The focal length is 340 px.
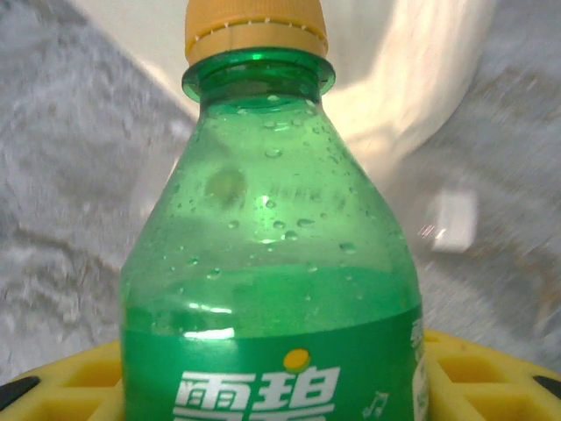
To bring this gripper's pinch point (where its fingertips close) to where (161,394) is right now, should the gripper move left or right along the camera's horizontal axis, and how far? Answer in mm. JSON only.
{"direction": "left", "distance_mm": 19}

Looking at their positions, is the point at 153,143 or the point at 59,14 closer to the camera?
the point at 153,143

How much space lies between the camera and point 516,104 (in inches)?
8.76

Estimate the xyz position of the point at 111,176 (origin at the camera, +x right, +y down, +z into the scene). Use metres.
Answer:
(-0.161, -0.032, 0.322)

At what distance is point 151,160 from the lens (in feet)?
1.027

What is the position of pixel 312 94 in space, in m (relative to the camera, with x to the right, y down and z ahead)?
(0.006, -0.024, 0.070)

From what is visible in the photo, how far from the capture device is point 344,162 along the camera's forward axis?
67 millimetres

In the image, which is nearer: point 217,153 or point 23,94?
point 217,153

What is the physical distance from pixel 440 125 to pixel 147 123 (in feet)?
0.860

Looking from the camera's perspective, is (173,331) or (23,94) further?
(23,94)

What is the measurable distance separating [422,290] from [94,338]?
0.240 meters

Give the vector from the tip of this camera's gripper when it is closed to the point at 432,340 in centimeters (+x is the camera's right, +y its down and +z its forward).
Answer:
(3.3, -0.6, -1.6)

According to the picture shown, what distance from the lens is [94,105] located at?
1.232 feet

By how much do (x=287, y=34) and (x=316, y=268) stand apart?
4.3cm

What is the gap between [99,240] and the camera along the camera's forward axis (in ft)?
0.974

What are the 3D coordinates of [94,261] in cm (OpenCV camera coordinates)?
(-16.0, 4.3, 29.0)

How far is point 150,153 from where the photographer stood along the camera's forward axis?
317mm

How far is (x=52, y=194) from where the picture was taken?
0.342 metres

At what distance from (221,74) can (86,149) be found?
1.131ft

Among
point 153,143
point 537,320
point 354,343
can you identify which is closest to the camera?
point 354,343

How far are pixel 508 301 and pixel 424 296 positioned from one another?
4.2 cm

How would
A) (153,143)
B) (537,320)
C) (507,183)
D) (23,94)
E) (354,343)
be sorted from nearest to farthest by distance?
(354,343)
(537,320)
(507,183)
(153,143)
(23,94)

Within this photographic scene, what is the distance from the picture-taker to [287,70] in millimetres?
65

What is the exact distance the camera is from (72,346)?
264mm

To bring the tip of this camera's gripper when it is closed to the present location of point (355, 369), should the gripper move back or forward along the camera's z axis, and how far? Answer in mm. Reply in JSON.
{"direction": "back", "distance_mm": 44}

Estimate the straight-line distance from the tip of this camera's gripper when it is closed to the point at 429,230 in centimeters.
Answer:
15.0
